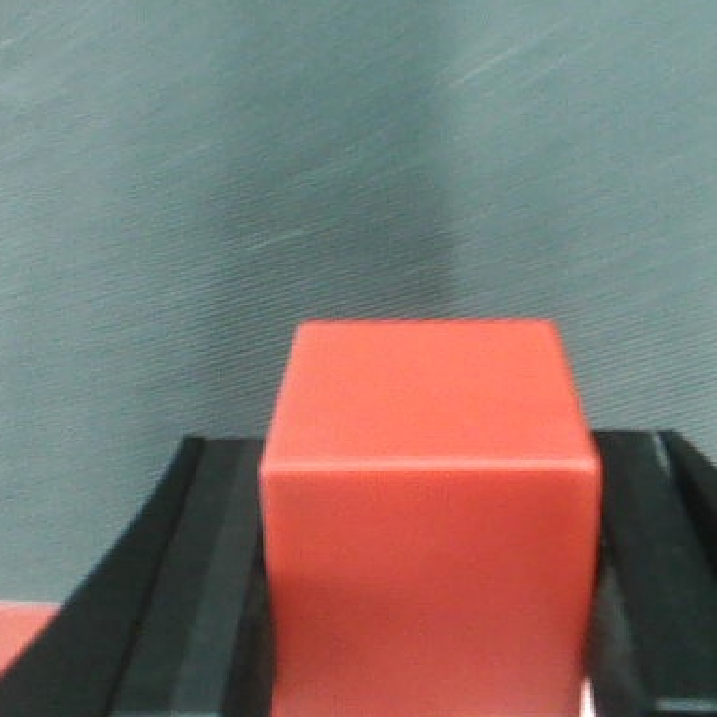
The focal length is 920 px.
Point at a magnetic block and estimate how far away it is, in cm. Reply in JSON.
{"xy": [432, 472], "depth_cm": 8.8}
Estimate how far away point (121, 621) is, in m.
0.080
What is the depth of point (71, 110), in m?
0.236
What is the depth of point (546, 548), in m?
0.091
